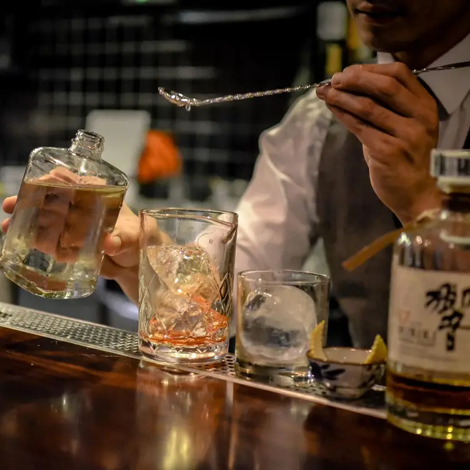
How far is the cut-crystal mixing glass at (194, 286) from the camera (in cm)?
75.0
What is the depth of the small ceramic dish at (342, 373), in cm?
60.6
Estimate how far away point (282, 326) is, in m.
0.666
